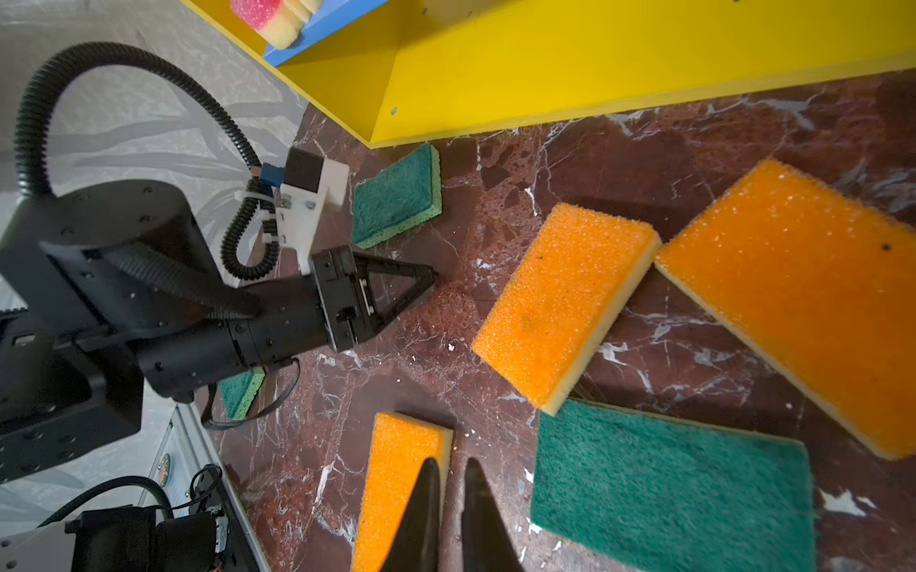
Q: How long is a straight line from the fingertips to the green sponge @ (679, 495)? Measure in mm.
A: 140 mm
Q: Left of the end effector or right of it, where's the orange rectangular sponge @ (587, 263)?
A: right
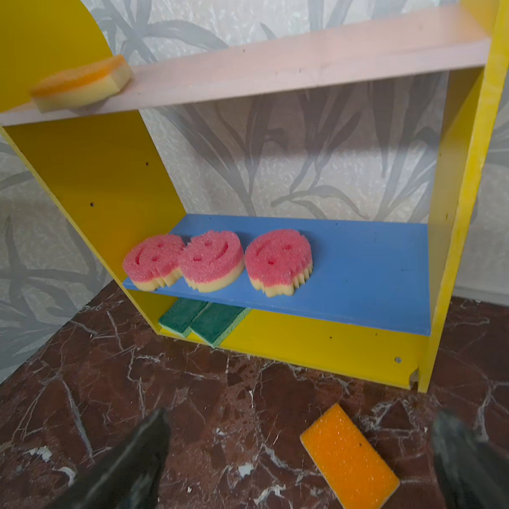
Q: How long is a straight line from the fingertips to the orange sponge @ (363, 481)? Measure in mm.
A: 337 mm
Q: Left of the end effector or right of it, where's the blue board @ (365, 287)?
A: right
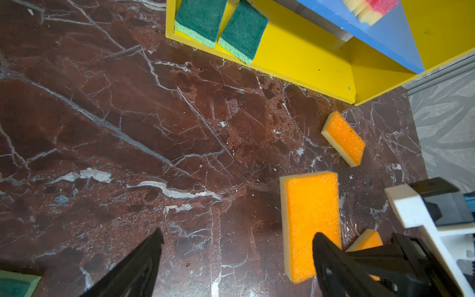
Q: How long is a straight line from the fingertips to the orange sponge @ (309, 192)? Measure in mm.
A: 138 mm
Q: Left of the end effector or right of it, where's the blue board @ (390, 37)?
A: right
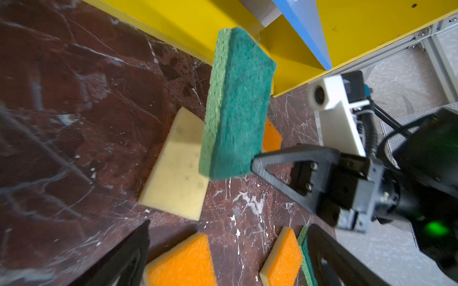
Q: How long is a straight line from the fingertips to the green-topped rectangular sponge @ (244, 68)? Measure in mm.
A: 128 mm
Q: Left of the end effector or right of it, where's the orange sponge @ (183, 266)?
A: left
